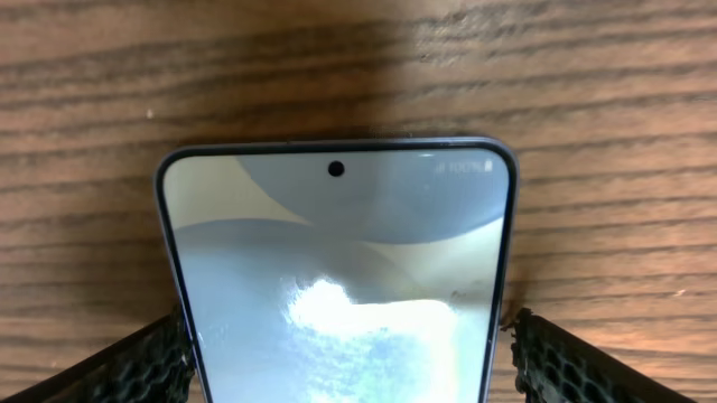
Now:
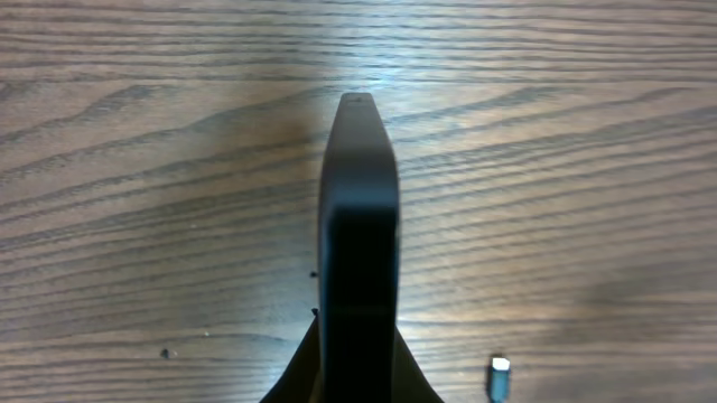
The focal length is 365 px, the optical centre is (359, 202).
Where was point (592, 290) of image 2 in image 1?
out of view
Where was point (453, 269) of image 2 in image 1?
[680, 254]
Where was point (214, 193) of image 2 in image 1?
[195, 36]
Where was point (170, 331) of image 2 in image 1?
[115, 326]
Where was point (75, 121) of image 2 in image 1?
out of view
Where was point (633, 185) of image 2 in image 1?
out of view
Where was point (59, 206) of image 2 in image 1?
out of view
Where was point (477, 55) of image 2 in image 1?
out of view
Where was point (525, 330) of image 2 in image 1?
out of view
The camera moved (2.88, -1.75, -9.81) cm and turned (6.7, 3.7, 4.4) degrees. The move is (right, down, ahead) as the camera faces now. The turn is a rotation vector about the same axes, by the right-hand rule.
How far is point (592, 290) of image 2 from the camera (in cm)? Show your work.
Same point in image 1: out of view, so can't triangulate
Depth by eye ≈ 21.0 cm
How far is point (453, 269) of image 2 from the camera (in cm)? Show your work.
Same point in image 1: (680, 254)
Lens distortion: small
Corrected for the turn = (680, 254) rotated by (-6.7, -3.7, -4.4) degrees = (650, 271)
Shift in x = 650 − 453 = 197 px
Pixels from centre = 650 − 359 = 291 px
Depth = (focal length × move right − pixels from centre × move ahead) ÷ shift = (365 × 2.88 − 291 × (-9.81)) ÷ 197 = (1051.2 − (-2854.71)) ÷ 197 = 3905.91 ÷ 197 = 19.8 cm
